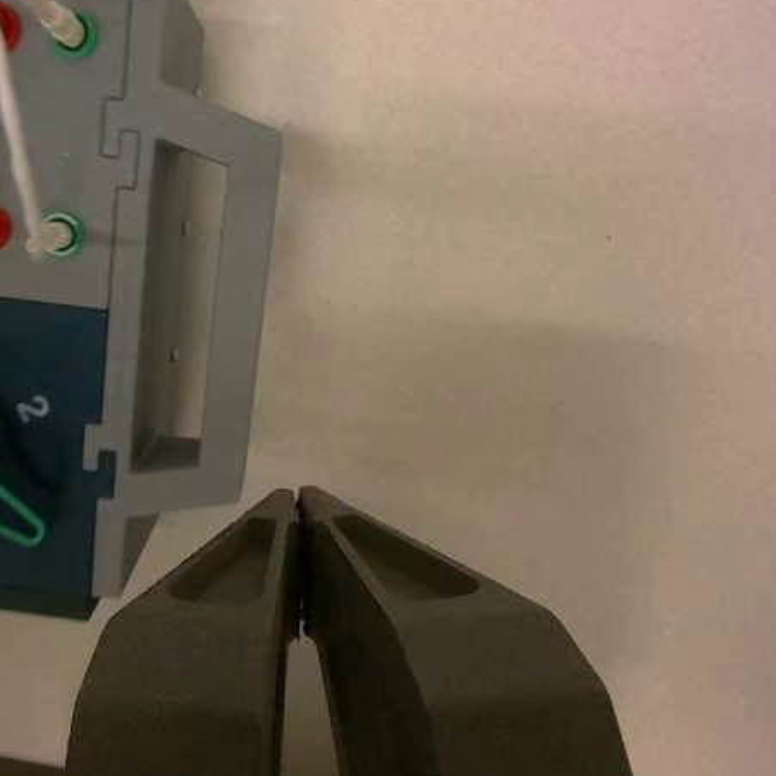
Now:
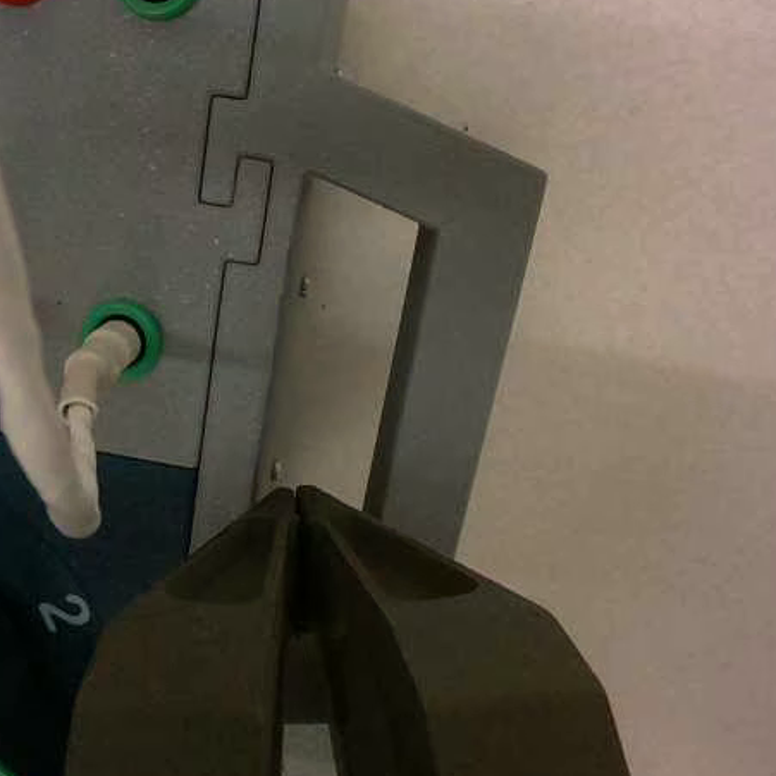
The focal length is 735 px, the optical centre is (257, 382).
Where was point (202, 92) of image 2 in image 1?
[99, 97]
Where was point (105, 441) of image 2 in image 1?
[53, 293]
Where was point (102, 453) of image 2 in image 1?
[52, 302]
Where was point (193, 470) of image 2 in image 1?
[105, 311]
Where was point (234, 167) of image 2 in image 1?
[119, 136]
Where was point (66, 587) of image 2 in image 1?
[34, 392]
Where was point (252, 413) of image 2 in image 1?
[136, 274]
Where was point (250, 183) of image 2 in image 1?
[127, 144]
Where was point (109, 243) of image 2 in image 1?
[53, 180]
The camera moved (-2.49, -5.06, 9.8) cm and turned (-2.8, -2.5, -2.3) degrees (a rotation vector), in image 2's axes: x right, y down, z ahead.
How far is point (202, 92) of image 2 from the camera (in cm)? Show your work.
Match in image 1: (99, 97)
Lens distortion: small
Corrected for the turn = (99, 97) rotated by (2.8, 2.5, 2.3) degrees = (142, 52)
Disparity in x = 142 − 202 = -60 px
Pixels from centre = 142 − 257 = -115 px
Depth = (focal length × move right − pixels from centre × move ahead) ÷ disparity = (735 × (-2.49) − (-115) × 9.8) ÷ (-60) = (-1830.15 − (-1127)) ÷ (-60) = -703.15 ÷ (-60) = 11.7 cm
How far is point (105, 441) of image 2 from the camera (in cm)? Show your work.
Match in image 1: (53, 293)
Lens distortion: small
Corrected for the turn = (53, 293) rotated by (2.8, 2.5, 2.3) degrees = (90, 250)
Disparity in y = 250 − 441 = -191 px
Pixels from centre = 250 − 382 = -132 px
Depth = (focal length × move down − pixels from centre × move ahead) ÷ disparity = (735 × (-5.06) − (-132) × 9.8) ÷ (-191) = (-3719.1 − (-1293.6)) ÷ (-191) = -2425.5 ÷ (-191) = 12.7 cm
